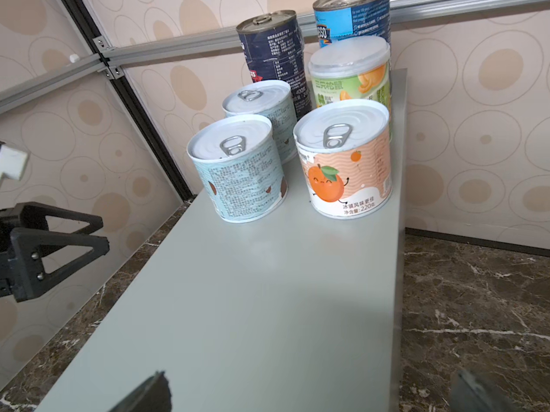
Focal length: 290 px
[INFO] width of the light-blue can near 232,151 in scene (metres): 0.068
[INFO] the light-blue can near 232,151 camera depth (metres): 0.233
